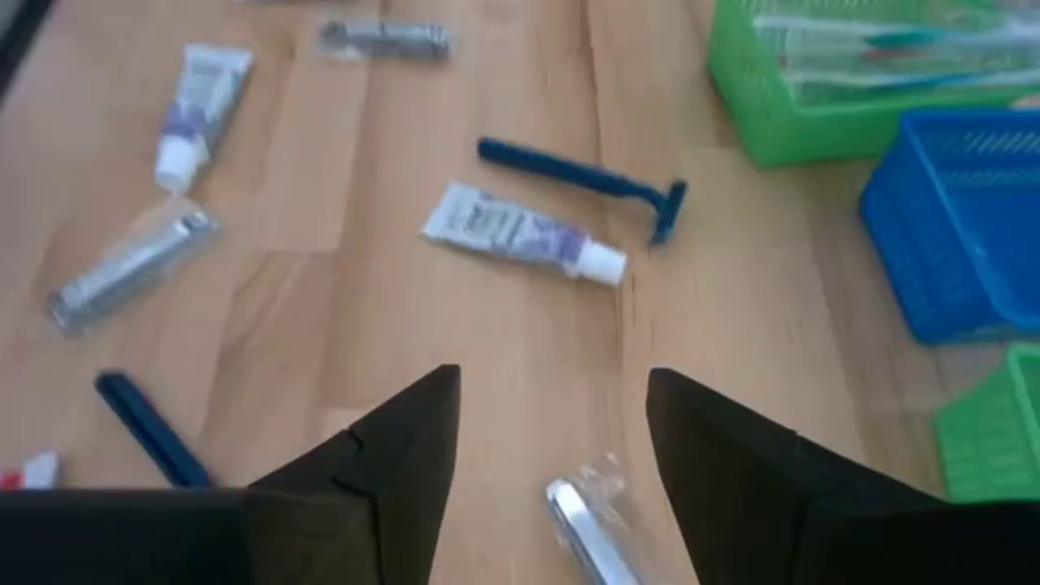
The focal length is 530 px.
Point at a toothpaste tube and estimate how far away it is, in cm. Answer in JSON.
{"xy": [478, 221], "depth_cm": 26.5}
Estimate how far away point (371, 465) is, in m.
0.06
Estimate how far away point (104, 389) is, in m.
0.22
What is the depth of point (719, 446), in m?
0.08
